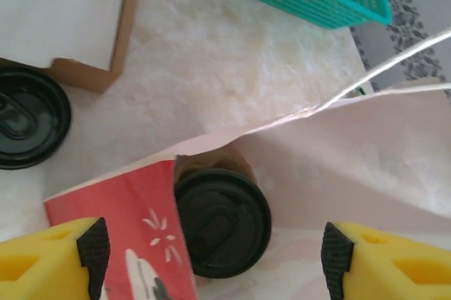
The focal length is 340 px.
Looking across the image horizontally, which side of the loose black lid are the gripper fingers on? right
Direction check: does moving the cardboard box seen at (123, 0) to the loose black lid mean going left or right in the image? left
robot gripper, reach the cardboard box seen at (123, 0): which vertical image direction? up
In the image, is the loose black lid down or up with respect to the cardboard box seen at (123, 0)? down
